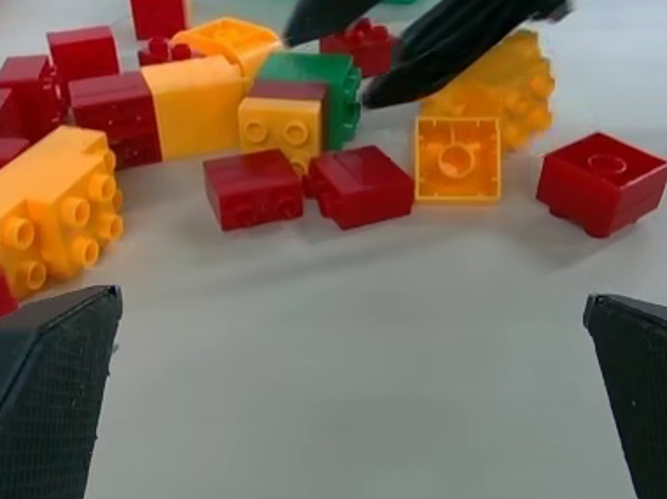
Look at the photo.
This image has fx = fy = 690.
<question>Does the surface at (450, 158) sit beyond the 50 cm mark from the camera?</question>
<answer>No</answer>
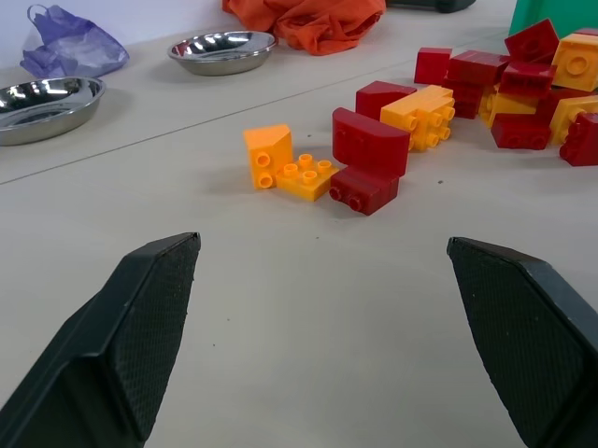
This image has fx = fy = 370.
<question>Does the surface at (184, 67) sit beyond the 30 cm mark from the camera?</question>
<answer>Yes</answer>
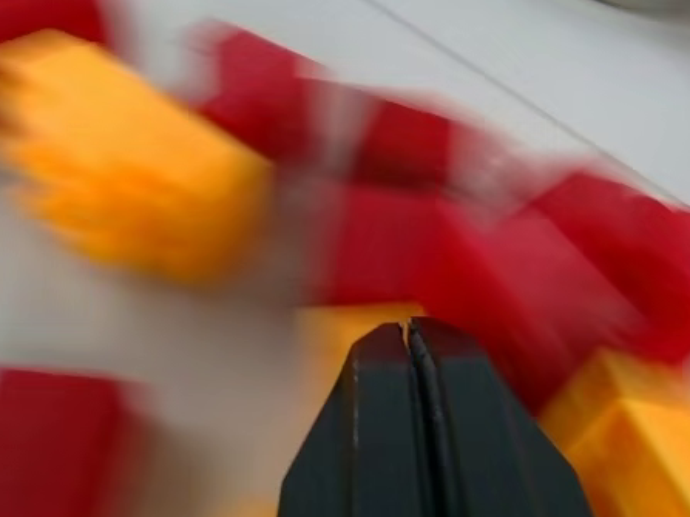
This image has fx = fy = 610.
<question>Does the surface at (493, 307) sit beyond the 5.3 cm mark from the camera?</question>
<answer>Yes</answer>
